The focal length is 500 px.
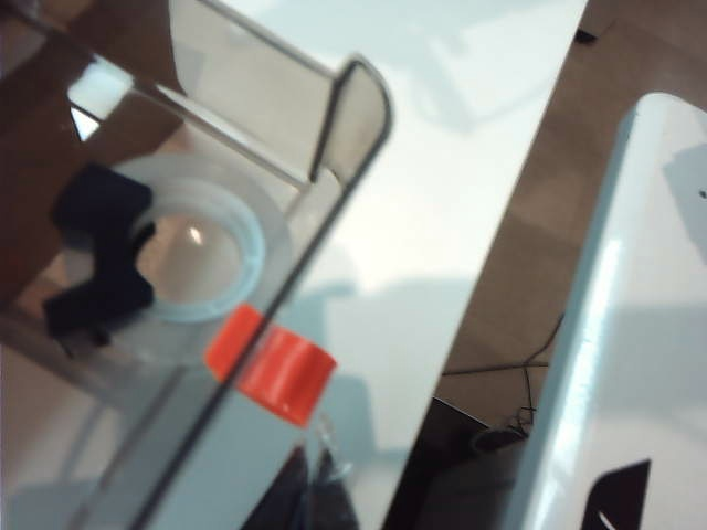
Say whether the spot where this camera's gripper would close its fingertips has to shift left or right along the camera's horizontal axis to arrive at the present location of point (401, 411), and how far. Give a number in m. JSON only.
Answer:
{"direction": "right", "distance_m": 0.026}

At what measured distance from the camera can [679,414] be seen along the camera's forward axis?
0.258 meters

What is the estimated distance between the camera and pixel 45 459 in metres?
0.183

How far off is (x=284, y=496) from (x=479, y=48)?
310 millimetres

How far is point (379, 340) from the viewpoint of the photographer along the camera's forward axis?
0.232 m

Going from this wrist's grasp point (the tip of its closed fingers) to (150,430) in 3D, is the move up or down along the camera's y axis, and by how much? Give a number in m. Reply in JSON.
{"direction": "down", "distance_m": 0.025}

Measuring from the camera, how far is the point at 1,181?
162mm

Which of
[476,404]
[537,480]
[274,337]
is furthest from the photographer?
[476,404]

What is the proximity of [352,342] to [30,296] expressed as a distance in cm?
13.4

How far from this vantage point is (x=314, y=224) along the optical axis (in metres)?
0.244

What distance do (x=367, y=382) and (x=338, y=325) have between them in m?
0.029

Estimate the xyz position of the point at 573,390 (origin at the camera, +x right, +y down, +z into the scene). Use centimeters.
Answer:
(10.5, 6.2, 25.1)

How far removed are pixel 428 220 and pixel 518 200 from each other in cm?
109.6

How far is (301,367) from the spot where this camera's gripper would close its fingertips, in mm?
19

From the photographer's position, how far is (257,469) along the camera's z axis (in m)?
0.199

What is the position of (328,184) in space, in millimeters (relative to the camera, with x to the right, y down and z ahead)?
(-17, -42, 255)

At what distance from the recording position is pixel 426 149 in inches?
11.03

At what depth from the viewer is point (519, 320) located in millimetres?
1156

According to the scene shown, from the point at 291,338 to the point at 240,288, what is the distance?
0.123m

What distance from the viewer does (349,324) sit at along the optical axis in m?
0.231

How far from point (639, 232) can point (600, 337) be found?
0.263 feet

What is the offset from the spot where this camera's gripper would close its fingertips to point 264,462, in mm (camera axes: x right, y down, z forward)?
(-30, 40, 106)

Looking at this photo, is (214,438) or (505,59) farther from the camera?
(505,59)

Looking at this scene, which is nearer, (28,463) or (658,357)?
(28,463)

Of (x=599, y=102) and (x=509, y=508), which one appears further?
(x=599, y=102)

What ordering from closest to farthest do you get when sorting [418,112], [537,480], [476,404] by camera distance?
[537,480]
[418,112]
[476,404]

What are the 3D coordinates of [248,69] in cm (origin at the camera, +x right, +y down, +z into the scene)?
(-6.2, -10.6, 27.1)
